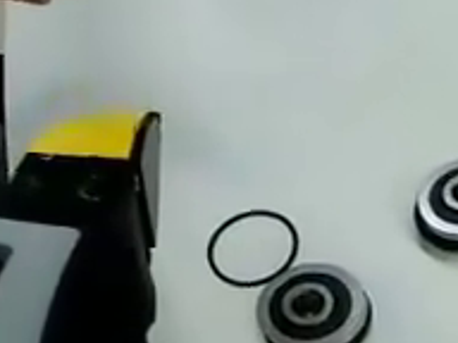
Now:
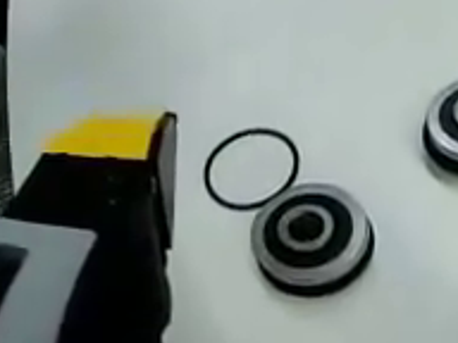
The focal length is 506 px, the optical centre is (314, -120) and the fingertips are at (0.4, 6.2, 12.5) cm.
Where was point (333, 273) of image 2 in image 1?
out of view
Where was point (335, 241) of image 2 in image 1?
[335, 315]
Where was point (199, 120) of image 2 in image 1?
[201, 201]
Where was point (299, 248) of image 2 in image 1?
[302, 323]
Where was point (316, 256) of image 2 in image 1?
[318, 329]
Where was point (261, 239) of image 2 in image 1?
[266, 314]
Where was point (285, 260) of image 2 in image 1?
[289, 333]
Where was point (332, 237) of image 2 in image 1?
[333, 311]
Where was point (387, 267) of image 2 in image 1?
[385, 337]
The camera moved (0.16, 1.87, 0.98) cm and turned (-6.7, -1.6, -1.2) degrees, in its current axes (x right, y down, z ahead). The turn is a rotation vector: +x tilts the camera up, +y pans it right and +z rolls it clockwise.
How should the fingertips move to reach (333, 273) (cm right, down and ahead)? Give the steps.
In image 1: out of view, so can't triangulate
Estimated depth ≈ 12.6 cm
Right of the camera ≈ 0.6 cm
Down from the camera ≈ 12.7 cm
Offset = (right, down, depth) - fingertips = (0.6, 12.7, 12.6) - (0.4, 6.2, 12.5) = (0.2, 6.5, 0.1) cm
Would the fingertips close on that exact spot? no
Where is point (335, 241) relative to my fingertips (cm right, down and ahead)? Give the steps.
In image 1: (335, 315)
Lens distortion: too large to triangulate
Estimated depth ≈ 13.5 cm
Right of the camera ≈ 0.7 cm
Down from the camera ≈ 11.9 cm
Offset = (right, down, depth) - fingertips = (0.7, 11.9, 13.5) - (0.4, 6.2, 12.5) = (0.3, 5.7, 1.0) cm
Would the fingertips close on that exact spot? no
